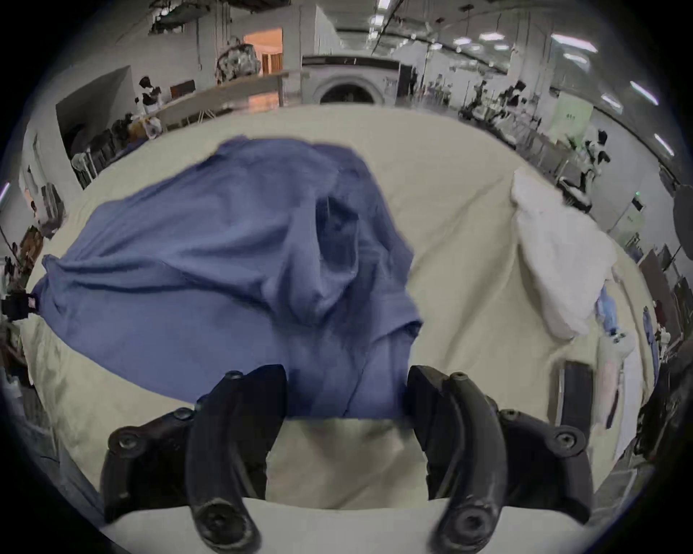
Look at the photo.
Question: Could you check if pixel 442,211 is closer to the camera than 270 mm?
1. No
2. Yes
Answer: 2.

Question: Depth comparison between pixel 430,160 and pixel 211,162: which is farther?
1. pixel 430,160
2. pixel 211,162
Answer: 1.

Question: What's the camera depth reading for pixel 408,143?
1. 330 mm
2. 215 mm
3. 506 mm
Answer: 1.

Question: What's the depth to pixel 170,341?
1. 223 mm
2. 115 mm
Answer: 2.

Question: what is distance of pixel 250,227 to the camera
1. 84 mm
2. 259 mm
3. 148 mm
Answer: 3.

Question: Tell me the distance from the viewpoint to pixel 343,163.
1. 115 mm
2. 227 mm
3. 451 mm
Answer: 2.

